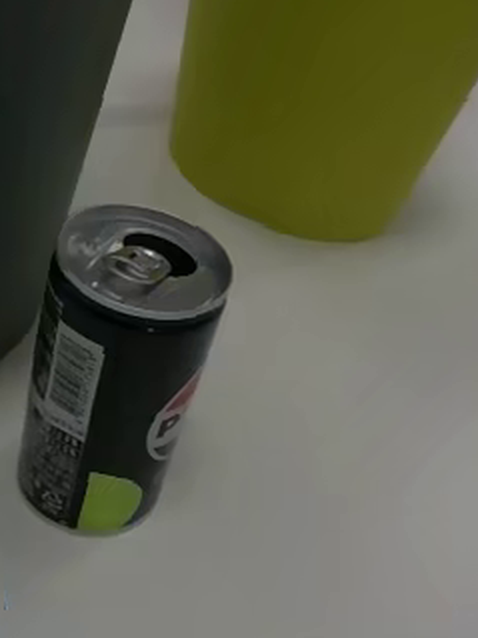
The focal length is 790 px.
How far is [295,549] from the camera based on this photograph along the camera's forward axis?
0.955 feet

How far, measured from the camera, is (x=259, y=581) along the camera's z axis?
276 millimetres

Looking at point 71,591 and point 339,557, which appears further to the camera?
point 339,557

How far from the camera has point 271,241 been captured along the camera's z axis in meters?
0.454

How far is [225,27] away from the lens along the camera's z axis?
410 mm

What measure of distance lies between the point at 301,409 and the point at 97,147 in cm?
22.1

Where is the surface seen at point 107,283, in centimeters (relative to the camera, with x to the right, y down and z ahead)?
(-3.6, -1.0, 22.0)

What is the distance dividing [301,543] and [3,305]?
144mm

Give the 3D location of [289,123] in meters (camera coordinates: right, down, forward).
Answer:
(0.027, -0.103, 0.419)

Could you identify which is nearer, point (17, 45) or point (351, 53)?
point (17, 45)

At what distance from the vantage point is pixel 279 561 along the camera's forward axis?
0.285 meters

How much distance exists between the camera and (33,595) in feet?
0.824

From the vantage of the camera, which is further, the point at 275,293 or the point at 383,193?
the point at 383,193

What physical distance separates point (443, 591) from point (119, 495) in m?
0.131

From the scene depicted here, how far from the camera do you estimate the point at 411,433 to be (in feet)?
1.178

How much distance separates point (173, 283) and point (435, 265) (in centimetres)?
29.5

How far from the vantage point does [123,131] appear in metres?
0.503

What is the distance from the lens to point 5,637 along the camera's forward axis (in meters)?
0.238

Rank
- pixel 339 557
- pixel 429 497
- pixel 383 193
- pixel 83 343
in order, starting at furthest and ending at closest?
1. pixel 383 193
2. pixel 429 497
3. pixel 339 557
4. pixel 83 343

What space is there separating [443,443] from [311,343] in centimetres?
8.1

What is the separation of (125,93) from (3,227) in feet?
0.970

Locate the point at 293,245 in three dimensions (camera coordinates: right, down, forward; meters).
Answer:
(0.032, -0.042, 0.457)

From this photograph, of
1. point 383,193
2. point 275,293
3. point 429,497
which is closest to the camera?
point 429,497
